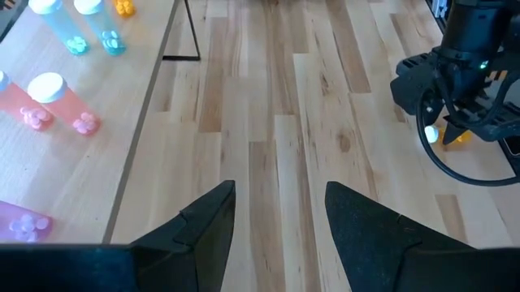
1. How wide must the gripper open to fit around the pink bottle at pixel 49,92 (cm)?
Width-wise, the pink bottle at pixel 49,92 comes in at 2.6 cm.
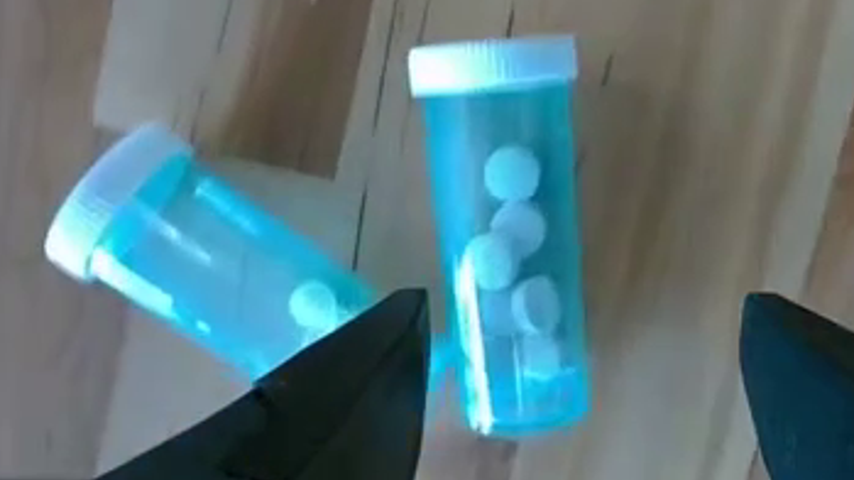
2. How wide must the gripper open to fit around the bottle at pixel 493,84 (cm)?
Width-wise, the bottle at pixel 493,84 comes in at 2.4 cm.
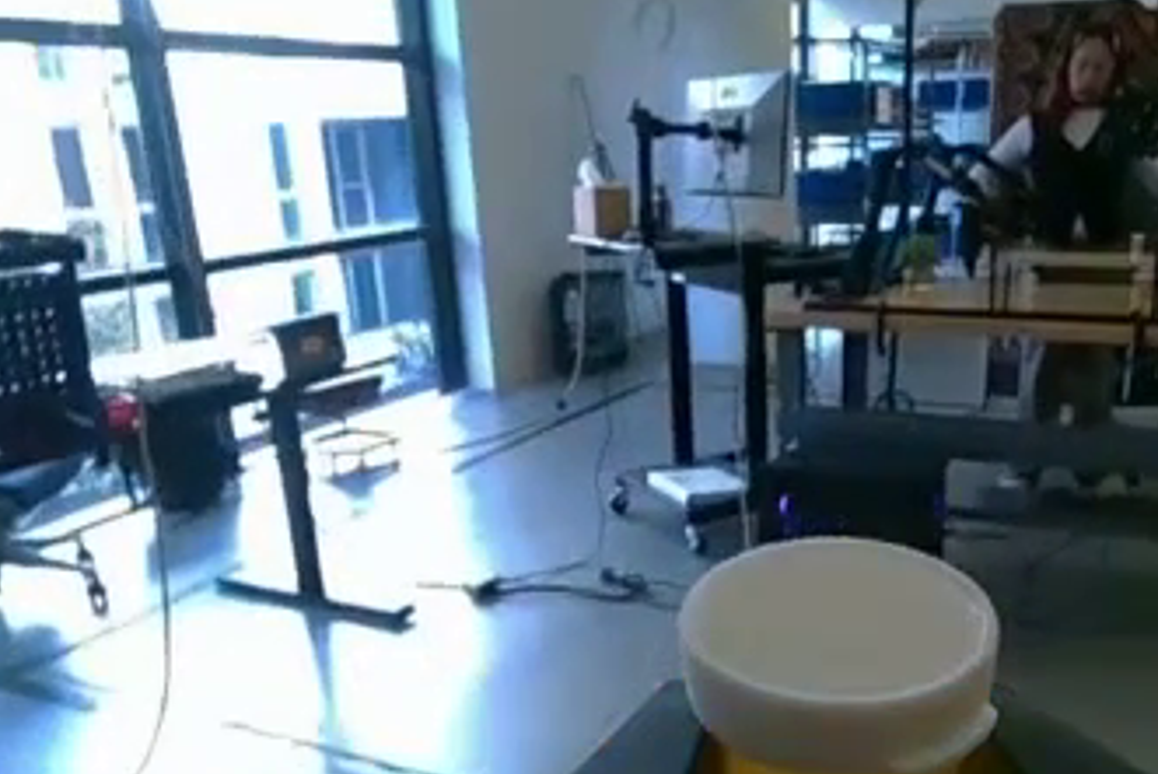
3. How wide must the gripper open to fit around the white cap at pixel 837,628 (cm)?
Width-wise, the white cap at pixel 837,628 comes in at 2.5 cm.
